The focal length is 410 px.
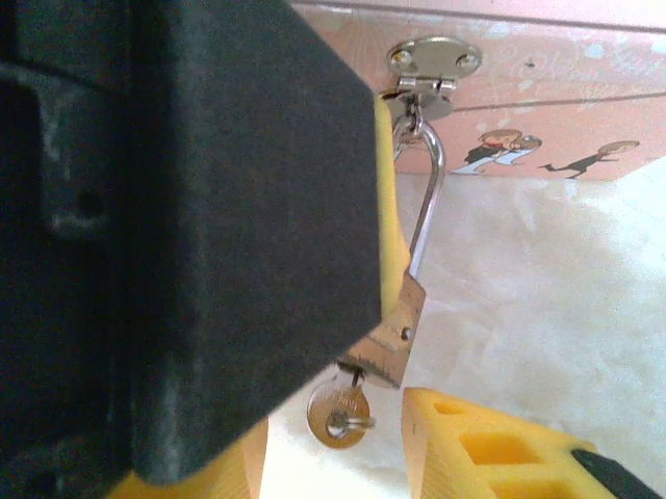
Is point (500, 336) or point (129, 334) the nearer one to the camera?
point (129, 334)

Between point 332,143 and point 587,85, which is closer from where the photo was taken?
point 332,143

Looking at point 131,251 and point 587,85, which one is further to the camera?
point 587,85

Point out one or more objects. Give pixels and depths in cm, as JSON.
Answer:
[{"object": "pink tin", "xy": [541, 114], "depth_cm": 12.1}, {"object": "small brass padlock", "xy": [401, 331], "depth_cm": 9.3}, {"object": "key", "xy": [335, 418], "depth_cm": 8.6}, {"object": "hasp", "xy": [429, 60], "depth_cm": 9.5}]

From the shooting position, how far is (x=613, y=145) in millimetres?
142

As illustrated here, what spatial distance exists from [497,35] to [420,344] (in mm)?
110

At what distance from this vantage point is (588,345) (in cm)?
16.8

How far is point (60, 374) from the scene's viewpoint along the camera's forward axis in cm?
3.9

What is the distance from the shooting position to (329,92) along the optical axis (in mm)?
57

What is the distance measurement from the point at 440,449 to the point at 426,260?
109 millimetres

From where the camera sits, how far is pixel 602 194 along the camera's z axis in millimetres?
184

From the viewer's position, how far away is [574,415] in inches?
6.34

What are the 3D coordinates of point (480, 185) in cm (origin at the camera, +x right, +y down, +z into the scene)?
(6.4, -3.0, 17.9)

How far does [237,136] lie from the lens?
0.045 meters

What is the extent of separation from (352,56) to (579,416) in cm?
15.9

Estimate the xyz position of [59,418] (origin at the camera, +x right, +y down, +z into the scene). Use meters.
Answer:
(-0.026, 0.016, 0.039)

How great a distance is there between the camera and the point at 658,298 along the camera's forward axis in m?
0.176

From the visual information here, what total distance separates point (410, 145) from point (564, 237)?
85 millimetres
